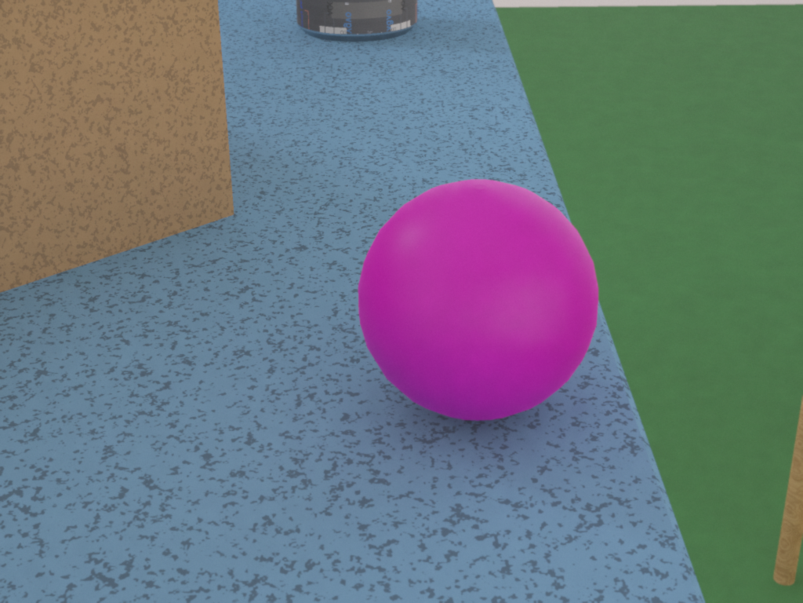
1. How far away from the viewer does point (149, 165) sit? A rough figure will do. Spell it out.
Thirty-eight centimetres.
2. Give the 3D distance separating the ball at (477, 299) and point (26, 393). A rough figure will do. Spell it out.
Twelve centimetres.
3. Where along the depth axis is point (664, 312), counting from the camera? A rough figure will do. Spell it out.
Two hundred thirty-seven centimetres.
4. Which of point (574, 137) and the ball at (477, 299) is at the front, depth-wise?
The ball at (477, 299).
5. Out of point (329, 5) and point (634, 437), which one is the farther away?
Point (329, 5).
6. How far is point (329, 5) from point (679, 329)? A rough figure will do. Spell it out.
One hundred seventy-nine centimetres.
